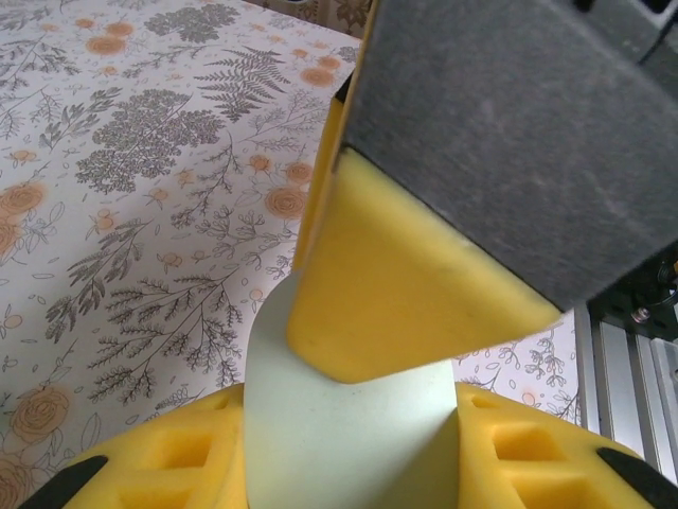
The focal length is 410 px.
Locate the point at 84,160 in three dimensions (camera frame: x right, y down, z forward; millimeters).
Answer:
(-219, -80, 346)

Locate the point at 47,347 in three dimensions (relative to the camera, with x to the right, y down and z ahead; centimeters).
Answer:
(-17.9, 5.6, 24.7)

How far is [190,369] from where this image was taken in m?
0.25

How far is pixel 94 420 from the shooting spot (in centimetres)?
22.7

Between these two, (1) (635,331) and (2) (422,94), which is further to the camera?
(1) (635,331)

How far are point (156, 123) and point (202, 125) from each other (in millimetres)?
43

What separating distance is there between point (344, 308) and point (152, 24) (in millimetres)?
581

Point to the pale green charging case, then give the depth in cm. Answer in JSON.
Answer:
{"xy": [340, 414], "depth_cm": 7.2}

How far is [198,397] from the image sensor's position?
24.5 centimetres

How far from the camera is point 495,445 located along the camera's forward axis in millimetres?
70

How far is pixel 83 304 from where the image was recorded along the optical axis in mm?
268

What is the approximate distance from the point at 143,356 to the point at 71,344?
0.145 feet

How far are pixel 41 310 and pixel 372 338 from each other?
0.28 m

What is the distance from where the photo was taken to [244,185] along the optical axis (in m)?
0.36

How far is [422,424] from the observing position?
72mm

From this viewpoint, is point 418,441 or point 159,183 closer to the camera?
point 418,441

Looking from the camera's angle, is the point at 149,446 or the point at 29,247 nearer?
the point at 149,446

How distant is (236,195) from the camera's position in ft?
1.15
